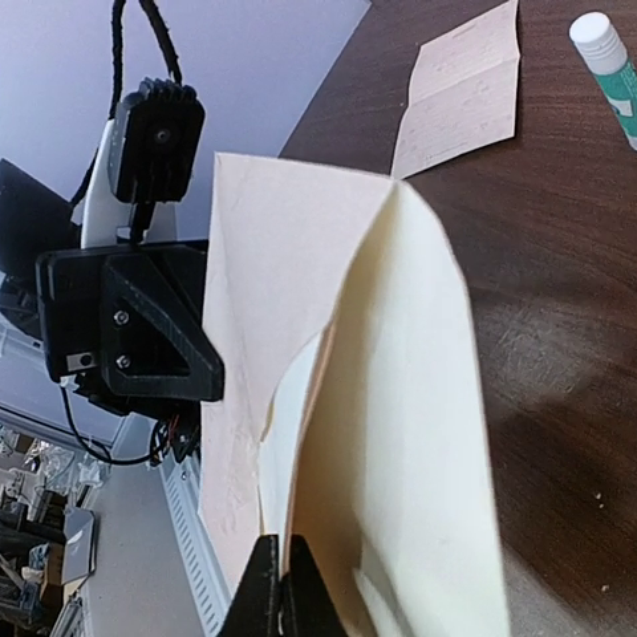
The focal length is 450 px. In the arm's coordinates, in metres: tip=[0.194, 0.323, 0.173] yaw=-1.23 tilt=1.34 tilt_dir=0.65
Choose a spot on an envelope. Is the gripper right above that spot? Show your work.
Envelope: pixel (344, 441)
Where the gripper would land: (553, 570)
Gap right in the picture ≈ 0.030 m (measured parallel to the ground, though from here the point appears left of the landing spot)
Gap up in the picture ≈ 0.016 m
Picture right, in the arm's axes = (cos(yaw), sin(yaw)) = (cos(-1.23), sin(-1.23)) = (0.334, -0.942)
Picture up, in the arm's axes = (-sin(yaw), cos(yaw)) = (0.942, 0.334)
Move = gap right * picture right + gap up * picture up = 0.030 * (0.334, -0.942) + 0.016 * (0.942, 0.334) = (0.025, -0.023) m
Target = tip + move = (0.194, 0.323) + (0.025, -0.023) = (0.219, 0.300) m
Distance to move = sqrt(0.025^2 + (-0.023)^2) = 0.034 m
Lined up (within 0.02 m)? 0.034 >= 0.02, so no
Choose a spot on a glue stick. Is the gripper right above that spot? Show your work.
Glue stick: pixel (595, 39)
Where the gripper would land: (553, 570)
Gap right in the picture ≈ 0.162 m
Gap up in the picture ≈ 0.169 m
Picture right, in the arm's axes = (cos(yaw), sin(yaw)) = (cos(-1.23), sin(-1.23)) = (0.334, -0.942)
Picture up, in the arm's axes = (-sin(yaw), cos(yaw)) = (0.942, 0.334)
Move = gap right * picture right + gap up * picture up = 0.162 * (0.334, -0.942) + 0.169 * (0.942, 0.334) = (0.213, -0.096) m
Target = tip + move = (0.194, 0.323) + (0.213, -0.096) = (0.407, 0.227) m
Distance to move = sqrt(0.213^2 + (-0.096)^2) = 0.234 m
Lined up (within 0.02 m)? 0.234 >= 0.02, so no
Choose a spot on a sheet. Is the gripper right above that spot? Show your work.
Sheet: pixel (462, 89)
Where the gripper would land: (553, 570)
Gap right in the picture ≈ 0.099 m (measured parallel to the ground, though from here the point appears left of the landing spot)
Gap up in the picture ≈ 0.372 m
Picture right, in the arm's axes = (cos(yaw), sin(yaw)) = (cos(-1.23), sin(-1.23)) = (0.334, -0.942)
Picture up, in the arm's axes = (-sin(yaw), cos(yaw)) = (0.942, 0.334)
Move = gap right * picture right + gap up * picture up = 0.099 * (0.334, -0.942) + 0.372 * (0.942, 0.334) = (0.383, 0.031) m
Target = tip + move = (0.194, 0.323) + (0.383, 0.031) = (0.577, 0.354) m
Distance to move = sqrt(0.383^2 + 0.031^2) = 0.384 m
Lined up (within 0.02 m)? 0.384 >= 0.02, so no
